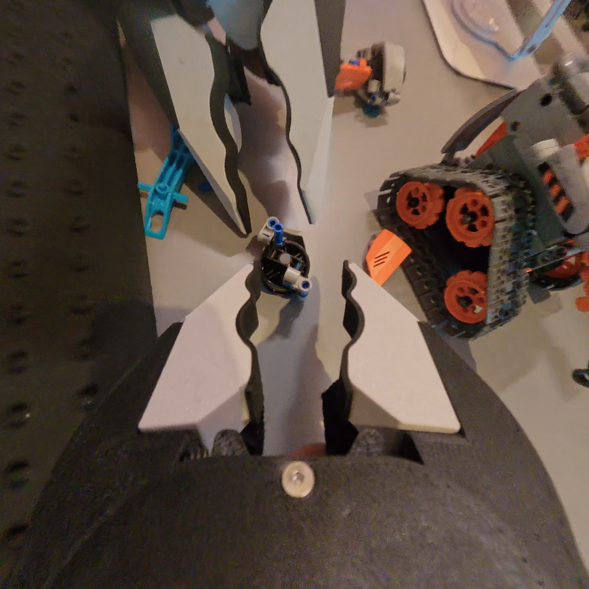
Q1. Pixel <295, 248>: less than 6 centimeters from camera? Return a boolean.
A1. false

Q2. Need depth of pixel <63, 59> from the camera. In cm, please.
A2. Looking through the camera, pixel <63, 59> is about 16.6 centimeters away.

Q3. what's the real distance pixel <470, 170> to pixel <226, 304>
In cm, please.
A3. The estimated distance from pixel <226, 304> to pixel <470, 170> is 17.1 centimeters.

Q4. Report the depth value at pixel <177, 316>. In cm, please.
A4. Pixel <177, 316> appears at a camera distance of 15.9 centimeters.

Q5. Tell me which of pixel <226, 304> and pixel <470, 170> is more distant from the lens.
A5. Between pixel <226, 304> and pixel <470, 170>, the object deeper in the scene is pixel <470, 170>.

